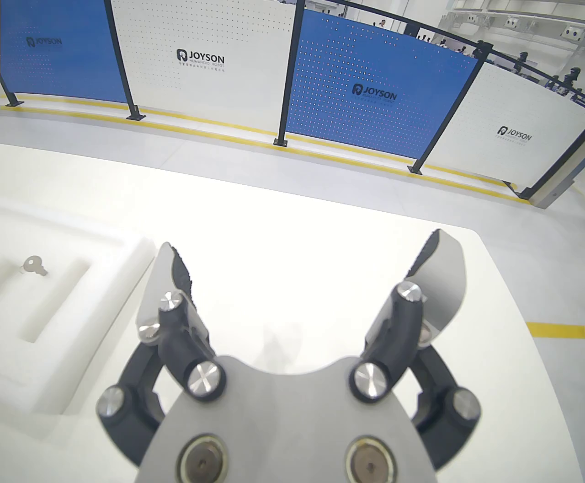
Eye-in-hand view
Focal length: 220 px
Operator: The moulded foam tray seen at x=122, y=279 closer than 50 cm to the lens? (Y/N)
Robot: Y
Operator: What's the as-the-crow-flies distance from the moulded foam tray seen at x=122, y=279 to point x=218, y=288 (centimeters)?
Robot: 11.1 cm
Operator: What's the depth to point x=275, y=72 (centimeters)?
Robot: 170.3 cm
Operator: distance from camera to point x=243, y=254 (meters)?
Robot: 0.335 m
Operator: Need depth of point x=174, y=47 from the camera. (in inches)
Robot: 63.0 in
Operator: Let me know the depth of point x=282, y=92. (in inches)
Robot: 71.2 in
